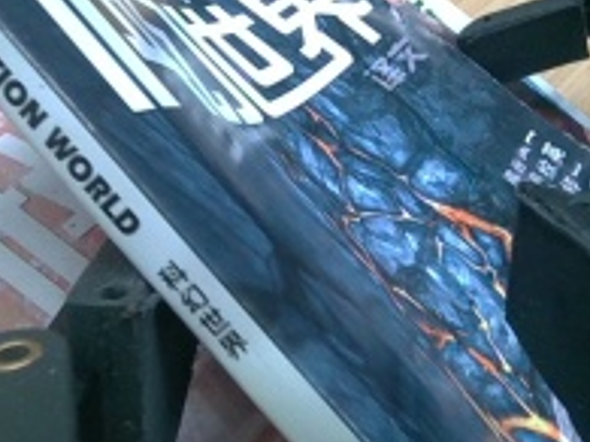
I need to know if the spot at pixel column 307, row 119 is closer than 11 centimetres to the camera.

no

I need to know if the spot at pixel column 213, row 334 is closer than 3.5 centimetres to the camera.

no

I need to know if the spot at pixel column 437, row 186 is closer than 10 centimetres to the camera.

no

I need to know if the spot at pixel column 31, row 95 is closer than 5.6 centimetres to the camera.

no

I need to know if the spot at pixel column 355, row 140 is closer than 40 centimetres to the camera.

yes

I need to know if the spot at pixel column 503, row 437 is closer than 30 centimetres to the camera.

yes

